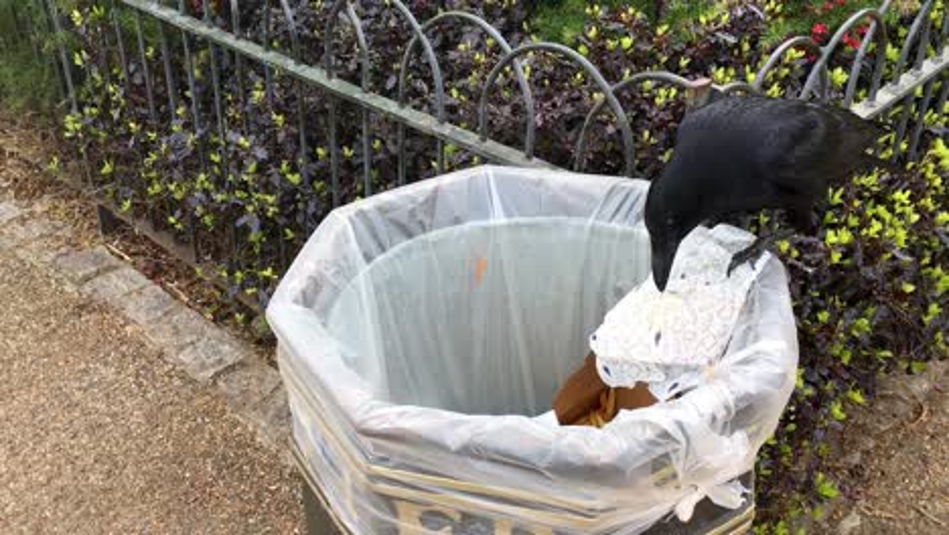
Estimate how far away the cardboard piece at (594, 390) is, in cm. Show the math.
Endpoints: (583, 359), (656, 402)
Physical span ~ 18.6 cm
Apparent span = sqrt((656 - 583)**2 + (402 - 359)**2) = 85 px
Focal length ~ 970 px
Depth = focal length * physical span / apparent span = 970 * 18.6 / 85 = 212.3 cm
